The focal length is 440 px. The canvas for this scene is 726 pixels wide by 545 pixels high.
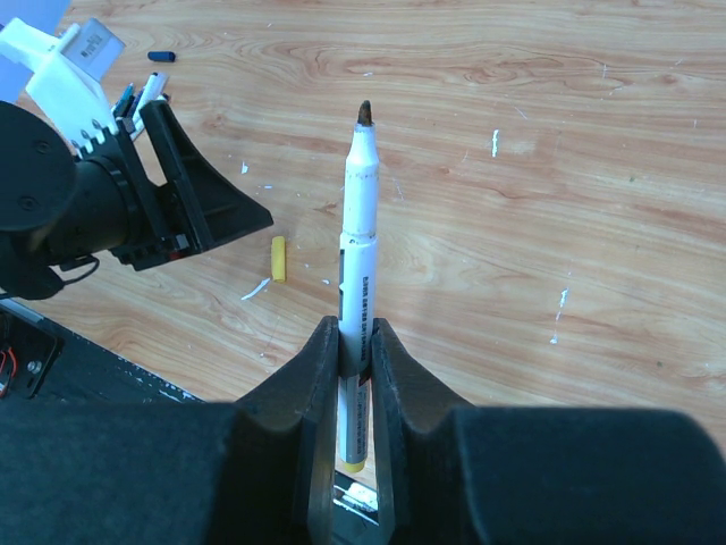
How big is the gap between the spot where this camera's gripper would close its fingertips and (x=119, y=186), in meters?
0.200

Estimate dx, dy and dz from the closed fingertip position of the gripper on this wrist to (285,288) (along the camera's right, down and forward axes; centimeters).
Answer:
(-6.1, -0.2, 25.3)

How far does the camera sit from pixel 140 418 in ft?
0.111

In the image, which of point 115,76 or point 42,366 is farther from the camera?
point 115,76

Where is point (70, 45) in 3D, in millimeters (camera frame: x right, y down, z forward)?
(-175, -135, 264)

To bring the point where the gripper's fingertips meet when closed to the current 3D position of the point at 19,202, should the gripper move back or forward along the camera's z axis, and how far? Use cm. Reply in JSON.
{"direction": "forward", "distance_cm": 3.3}

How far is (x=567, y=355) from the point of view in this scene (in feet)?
1.004

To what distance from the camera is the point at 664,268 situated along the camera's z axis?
30.1cm

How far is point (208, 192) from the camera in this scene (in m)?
0.310

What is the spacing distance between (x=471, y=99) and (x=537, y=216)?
0.421 ft

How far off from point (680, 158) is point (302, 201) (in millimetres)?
309

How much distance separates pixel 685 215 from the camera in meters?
0.307

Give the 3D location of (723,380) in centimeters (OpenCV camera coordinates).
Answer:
(22.6, 6.9, 27.2)

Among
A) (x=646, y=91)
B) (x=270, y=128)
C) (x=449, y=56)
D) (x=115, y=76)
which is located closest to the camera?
(x=646, y=91)

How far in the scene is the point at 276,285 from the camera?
40.6 centimetres

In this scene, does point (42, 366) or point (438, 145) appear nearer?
point (438, 145)

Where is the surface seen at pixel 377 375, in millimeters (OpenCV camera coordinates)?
(4, 25, 103)

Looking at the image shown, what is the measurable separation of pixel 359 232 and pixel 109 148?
0.765ft

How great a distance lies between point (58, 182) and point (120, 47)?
0.471 feet

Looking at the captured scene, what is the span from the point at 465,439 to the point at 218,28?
632 mm

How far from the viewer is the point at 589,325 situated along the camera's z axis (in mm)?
307

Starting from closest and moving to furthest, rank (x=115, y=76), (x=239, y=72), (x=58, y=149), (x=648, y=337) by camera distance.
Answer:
(x=58, y=149) < (x=648, y=337) < (x=239, y=72) < (x=115, y=76)

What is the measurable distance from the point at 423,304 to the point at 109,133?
24.8 cm

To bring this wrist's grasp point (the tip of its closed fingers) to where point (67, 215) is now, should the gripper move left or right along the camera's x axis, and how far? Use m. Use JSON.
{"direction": "left", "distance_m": 0.161}

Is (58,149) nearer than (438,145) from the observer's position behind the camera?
Yes

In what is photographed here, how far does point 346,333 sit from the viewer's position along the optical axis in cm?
12.6

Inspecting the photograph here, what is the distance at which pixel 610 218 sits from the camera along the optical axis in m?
0.323
